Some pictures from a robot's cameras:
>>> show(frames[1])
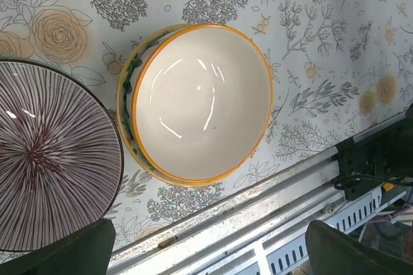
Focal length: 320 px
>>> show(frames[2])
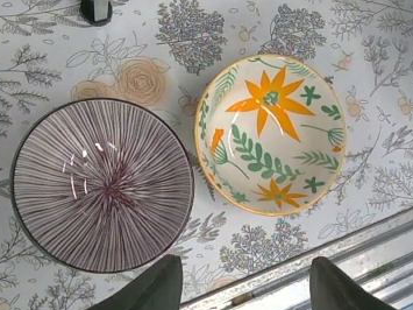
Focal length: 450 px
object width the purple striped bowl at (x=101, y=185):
11.2 cm
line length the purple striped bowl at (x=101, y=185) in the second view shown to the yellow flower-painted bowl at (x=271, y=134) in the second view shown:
14.7 cm
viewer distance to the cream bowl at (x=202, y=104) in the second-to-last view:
26.4 cm
